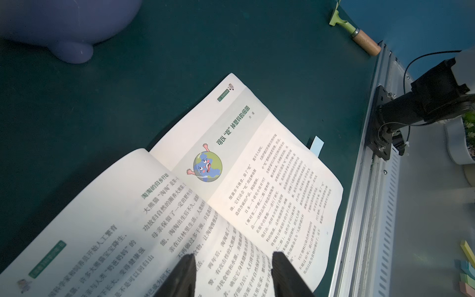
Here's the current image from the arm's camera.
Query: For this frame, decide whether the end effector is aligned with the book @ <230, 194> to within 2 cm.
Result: No
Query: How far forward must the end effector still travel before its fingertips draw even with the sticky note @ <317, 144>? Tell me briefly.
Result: Something like 19.4 cm.
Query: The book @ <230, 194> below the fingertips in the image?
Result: No.
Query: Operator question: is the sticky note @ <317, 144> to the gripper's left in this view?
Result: No
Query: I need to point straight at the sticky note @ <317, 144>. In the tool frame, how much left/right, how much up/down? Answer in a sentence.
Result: It's 13.9 cm right and 2.7 cm down.
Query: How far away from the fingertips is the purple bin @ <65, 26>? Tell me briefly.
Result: 20.5 cm from the fingertips.
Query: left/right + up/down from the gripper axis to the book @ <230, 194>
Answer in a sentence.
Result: To line the gripper up with the book @ <230, 194> in its own frame, it should move 0.6 cm left and 4.0 cm down.
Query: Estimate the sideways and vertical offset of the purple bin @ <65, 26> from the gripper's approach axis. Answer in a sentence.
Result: The gripper should go 13.8 cm left and 11.3 cm up.
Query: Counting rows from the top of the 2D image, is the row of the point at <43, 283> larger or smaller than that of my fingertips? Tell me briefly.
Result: The row number is larger for the point at <43, 283>.
